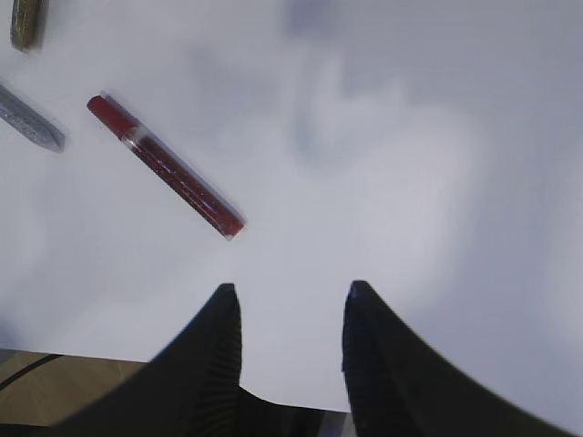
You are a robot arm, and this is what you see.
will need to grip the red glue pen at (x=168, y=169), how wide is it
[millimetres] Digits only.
18
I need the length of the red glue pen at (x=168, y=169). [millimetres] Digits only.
131
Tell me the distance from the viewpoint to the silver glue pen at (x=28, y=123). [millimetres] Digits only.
320
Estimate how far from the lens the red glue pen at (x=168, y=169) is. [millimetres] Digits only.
292
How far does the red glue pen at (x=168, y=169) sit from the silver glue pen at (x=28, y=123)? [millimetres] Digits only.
116
